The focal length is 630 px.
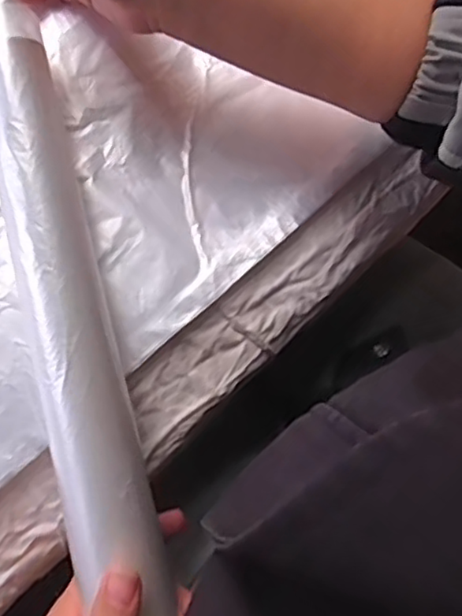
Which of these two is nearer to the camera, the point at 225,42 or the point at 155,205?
the point at 225,42

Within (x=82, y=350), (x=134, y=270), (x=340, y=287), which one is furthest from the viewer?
(x=340, y=287)

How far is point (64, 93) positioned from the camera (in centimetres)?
33.8

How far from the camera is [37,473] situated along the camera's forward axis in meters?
0.320

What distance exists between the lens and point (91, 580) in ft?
0.940

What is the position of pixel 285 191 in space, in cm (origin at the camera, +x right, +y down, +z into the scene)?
(3.0, -6.6, 35.3)

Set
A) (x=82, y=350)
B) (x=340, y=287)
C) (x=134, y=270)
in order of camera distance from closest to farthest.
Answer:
(x=82, y=350) < (x=134, y=270) < (x=340, y=287)

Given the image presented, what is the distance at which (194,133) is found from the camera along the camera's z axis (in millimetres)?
351

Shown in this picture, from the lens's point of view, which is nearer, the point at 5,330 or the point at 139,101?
the point at 5,330

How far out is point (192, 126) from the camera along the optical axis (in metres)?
0.351

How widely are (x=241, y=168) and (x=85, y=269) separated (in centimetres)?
11.1

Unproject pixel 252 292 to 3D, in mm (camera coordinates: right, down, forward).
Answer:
(11, -10, 349)

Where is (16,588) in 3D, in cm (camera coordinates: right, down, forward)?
(-10.5, 13.4, 32.2)

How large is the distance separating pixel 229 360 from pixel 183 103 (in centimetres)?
14.8

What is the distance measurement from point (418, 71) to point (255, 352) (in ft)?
0.538

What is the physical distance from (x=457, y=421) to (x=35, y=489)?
23.1 cm

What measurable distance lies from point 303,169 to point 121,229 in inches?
4.33

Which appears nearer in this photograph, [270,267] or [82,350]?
[82,350]

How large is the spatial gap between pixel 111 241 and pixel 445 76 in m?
0.180

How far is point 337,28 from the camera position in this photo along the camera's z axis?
276 millimetres

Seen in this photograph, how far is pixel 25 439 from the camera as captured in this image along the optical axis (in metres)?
0.309

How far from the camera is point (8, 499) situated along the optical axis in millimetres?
315

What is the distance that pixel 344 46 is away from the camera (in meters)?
0.282
